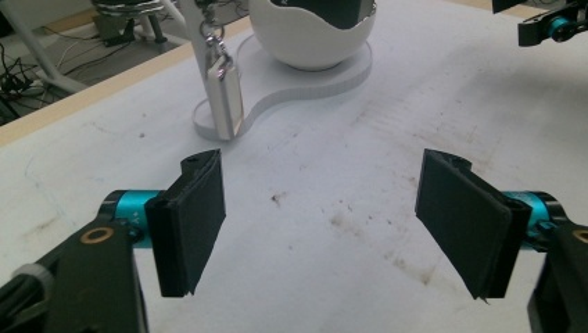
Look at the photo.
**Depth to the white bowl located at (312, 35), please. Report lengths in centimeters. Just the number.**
28

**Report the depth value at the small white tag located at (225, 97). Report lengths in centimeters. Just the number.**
25

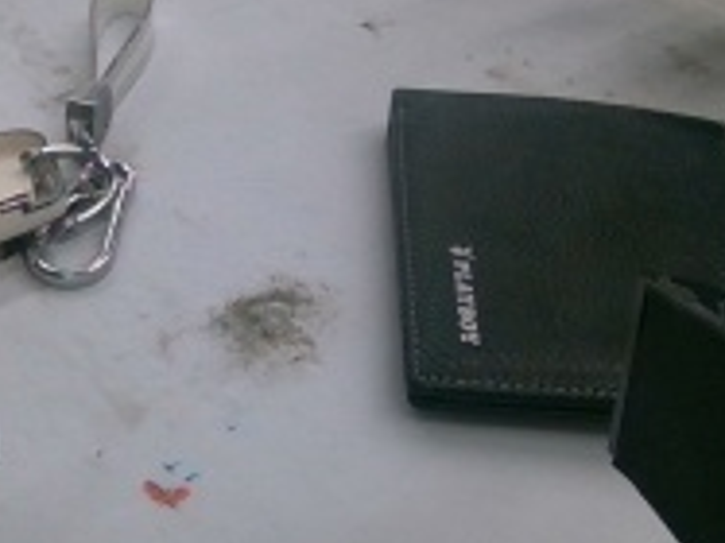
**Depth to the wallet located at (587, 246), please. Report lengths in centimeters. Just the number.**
22

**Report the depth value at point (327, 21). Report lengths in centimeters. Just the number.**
32

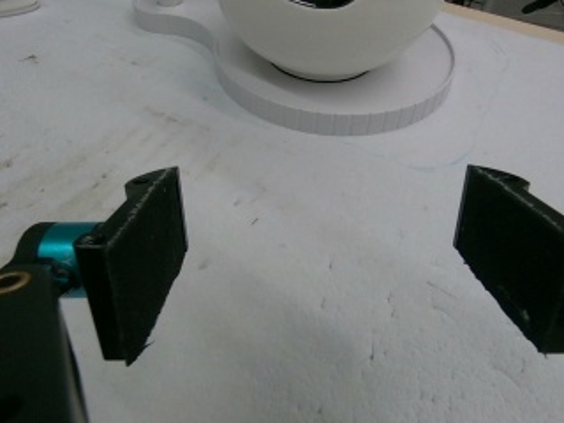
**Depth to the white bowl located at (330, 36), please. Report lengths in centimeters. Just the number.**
19

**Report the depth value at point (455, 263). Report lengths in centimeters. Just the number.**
17

